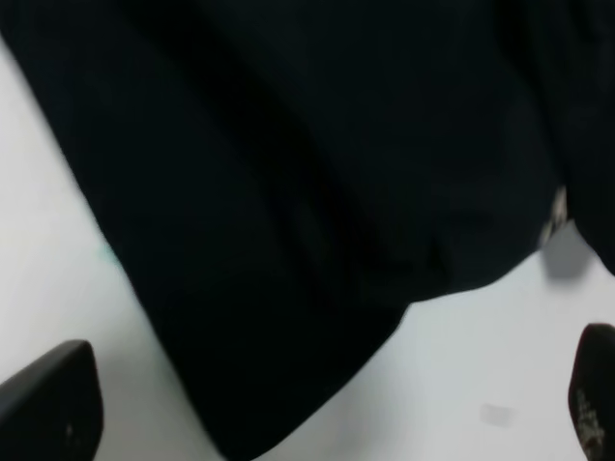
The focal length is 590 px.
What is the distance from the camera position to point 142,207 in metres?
0.155

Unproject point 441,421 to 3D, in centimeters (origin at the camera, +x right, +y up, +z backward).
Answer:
(5.2, -7.5, -23.2)

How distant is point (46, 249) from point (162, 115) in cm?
4.5

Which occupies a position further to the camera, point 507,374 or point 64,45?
point 507,374

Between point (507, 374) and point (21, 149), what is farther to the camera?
point (507, 374)

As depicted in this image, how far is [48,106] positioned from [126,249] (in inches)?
1.56

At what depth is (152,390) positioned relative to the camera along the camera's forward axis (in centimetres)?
15.7

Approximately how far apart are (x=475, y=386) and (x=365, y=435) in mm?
59

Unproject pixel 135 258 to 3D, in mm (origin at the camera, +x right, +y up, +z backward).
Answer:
(-45, -7, -156)

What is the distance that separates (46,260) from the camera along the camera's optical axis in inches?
5.70

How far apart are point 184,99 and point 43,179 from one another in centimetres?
4.2

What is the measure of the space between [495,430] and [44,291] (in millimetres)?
191

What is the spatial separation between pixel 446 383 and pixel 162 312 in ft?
0.407

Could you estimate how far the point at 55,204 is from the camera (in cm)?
14.5

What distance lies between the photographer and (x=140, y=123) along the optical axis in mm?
154

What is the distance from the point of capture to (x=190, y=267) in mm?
163

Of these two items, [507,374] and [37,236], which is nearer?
[37,236]

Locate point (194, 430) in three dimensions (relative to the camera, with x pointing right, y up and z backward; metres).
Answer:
(-0.031, -0.056, -0.166)

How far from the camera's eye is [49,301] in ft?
0.477

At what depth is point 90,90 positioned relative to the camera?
0.480 feet

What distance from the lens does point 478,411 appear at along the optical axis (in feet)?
0.800
